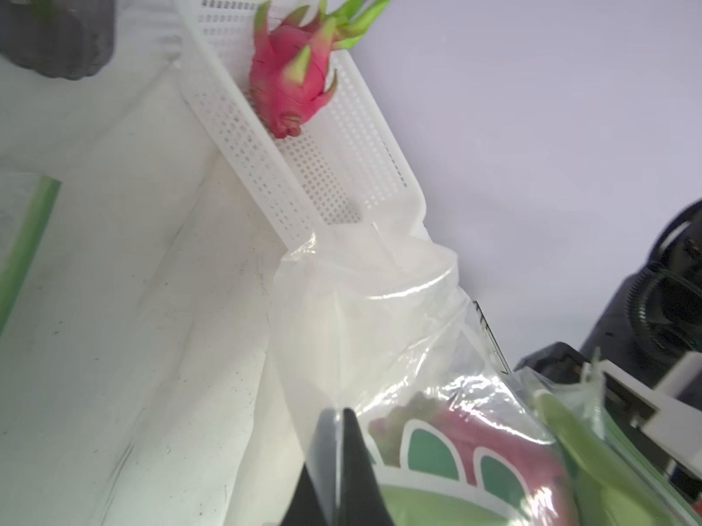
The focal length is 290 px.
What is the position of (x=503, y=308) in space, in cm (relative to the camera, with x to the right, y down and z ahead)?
(40.1, 11.2, 79.5)

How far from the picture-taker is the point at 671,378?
0.150 m

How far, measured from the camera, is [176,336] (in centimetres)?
27.2

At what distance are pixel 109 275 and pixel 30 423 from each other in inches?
4.21

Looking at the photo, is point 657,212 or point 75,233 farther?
point 657,212

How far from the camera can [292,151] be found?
451mm

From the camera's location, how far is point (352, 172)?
524mm

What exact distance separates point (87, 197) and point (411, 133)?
25.60 inches

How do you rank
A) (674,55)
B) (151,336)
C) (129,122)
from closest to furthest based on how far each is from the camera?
(151,336)
(129,122)
(674,55)

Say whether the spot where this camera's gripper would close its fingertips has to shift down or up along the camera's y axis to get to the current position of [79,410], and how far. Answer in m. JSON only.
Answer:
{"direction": "down", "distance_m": 0.053}

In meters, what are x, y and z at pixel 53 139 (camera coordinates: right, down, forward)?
(-0.254, -0.099, 0.241)

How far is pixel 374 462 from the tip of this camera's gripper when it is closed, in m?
0.032

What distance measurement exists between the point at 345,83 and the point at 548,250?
557mm

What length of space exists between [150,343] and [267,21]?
14.45 inches

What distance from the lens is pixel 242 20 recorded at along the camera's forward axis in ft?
1.136

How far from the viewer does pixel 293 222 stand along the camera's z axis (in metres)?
0.341

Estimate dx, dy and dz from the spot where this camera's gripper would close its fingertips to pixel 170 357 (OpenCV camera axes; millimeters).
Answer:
(-162, 31, 168)

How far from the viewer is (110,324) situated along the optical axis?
239 mm

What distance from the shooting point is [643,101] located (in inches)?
20.39

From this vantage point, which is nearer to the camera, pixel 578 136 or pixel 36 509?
pixel 36 509

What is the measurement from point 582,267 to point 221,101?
756mm

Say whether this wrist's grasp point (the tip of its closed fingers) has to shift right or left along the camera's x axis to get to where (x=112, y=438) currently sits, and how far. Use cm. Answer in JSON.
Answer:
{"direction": "left", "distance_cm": 18.1}

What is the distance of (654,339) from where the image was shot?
203 millimetres

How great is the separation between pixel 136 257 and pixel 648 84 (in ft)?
2.568

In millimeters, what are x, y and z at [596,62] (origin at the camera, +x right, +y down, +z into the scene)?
(424, -326, 523)

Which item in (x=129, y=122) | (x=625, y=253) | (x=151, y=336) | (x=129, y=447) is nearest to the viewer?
(x=129, y=447)

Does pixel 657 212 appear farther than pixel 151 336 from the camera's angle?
Yes
